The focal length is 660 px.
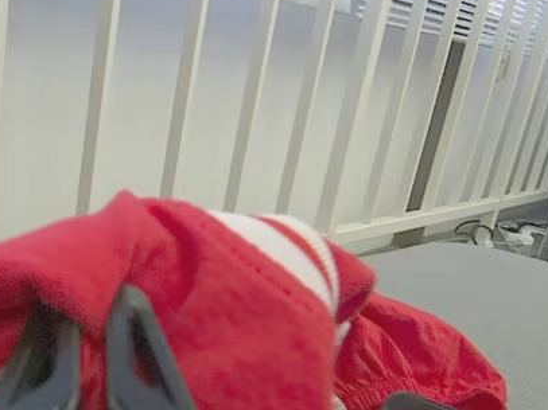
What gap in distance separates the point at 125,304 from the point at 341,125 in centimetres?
163.7

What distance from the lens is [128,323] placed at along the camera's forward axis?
0.294 ft

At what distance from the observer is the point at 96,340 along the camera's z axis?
0.289ft

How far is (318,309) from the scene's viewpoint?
0.350 ft

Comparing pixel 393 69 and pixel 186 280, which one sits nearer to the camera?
pixel 186 280

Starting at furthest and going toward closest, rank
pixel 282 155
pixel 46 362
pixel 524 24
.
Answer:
pixel 524 24
pixel 282 155
pixel 46 362

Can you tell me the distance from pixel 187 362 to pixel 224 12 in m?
1.26

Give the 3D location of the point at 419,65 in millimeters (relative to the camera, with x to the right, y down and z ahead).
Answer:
(373, -376, 2033)

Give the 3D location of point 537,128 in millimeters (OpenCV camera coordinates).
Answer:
(1023, -297, 3119)

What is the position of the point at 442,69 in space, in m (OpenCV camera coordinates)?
(0.455, -0.382, 2.148)

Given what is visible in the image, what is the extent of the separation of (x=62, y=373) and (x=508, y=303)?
976 millimetres

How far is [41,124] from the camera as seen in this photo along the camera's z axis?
1114 millimetres

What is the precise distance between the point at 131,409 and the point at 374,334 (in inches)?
20.05

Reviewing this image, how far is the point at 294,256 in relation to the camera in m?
0.11

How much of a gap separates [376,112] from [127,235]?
184.6 cm

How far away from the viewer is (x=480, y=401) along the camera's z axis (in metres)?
0.57

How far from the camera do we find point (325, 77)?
5.340 ft

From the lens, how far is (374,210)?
1993mm

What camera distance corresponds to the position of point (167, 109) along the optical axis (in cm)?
127.8

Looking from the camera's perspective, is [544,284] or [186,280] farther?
[544,284]

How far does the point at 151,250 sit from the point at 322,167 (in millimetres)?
1614

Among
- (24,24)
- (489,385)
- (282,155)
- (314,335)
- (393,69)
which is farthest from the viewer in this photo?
(393,69)
